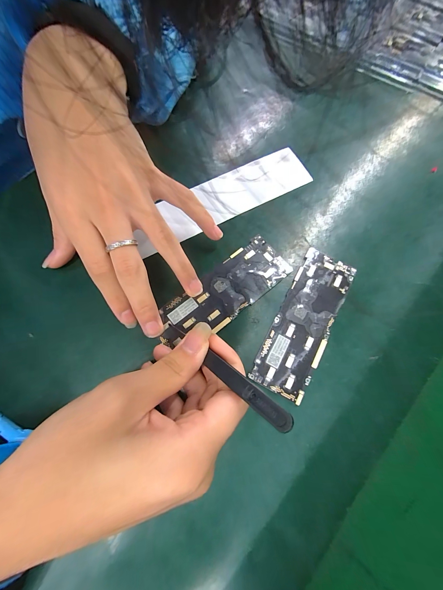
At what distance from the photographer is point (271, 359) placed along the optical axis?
18.7 centimetres

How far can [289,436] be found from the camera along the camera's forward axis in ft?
0.57

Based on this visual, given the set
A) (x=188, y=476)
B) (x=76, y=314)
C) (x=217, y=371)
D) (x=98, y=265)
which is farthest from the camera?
(x=76, y=314)

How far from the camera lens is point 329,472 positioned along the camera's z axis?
0.549ft

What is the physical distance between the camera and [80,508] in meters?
0.10

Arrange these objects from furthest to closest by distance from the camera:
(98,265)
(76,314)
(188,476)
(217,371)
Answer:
(76,314) → (98,265) → (217,371) → (188,476)

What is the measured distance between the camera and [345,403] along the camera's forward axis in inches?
7.10

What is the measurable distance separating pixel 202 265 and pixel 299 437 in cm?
15.5

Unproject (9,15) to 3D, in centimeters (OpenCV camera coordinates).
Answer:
(-13.8, -18.2, 15.3)

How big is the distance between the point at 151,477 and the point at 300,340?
0.451 feet

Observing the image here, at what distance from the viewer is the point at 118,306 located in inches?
7.17

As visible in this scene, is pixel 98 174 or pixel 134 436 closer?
pixel 134 436

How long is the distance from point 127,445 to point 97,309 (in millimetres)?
123

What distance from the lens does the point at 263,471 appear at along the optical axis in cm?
16.8

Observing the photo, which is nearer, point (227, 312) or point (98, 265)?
point (98, 265)

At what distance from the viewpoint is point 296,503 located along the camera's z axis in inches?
6.39

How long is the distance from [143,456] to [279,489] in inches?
4.54

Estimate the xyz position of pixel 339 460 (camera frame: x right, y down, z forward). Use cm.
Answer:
(8.5, 11.9, 16.9)

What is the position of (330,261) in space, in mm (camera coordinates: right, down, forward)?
(98, -30, 211)

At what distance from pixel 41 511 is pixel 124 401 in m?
0.05

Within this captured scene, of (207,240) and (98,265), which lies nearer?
(98,265)

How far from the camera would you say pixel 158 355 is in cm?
17.4

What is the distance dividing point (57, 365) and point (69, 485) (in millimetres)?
112
